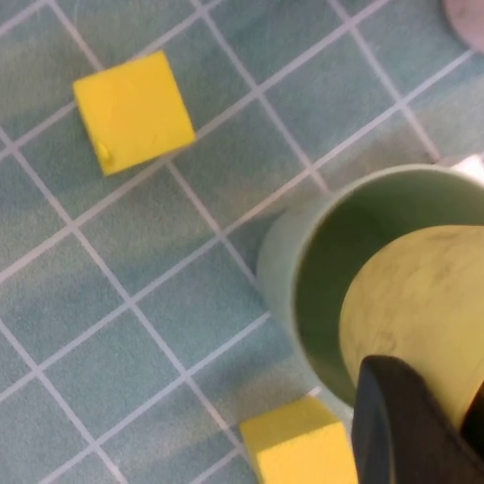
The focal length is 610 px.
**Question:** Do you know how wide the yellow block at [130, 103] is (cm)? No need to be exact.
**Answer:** 4 cm

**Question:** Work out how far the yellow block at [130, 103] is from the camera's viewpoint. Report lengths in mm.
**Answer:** 219 mm

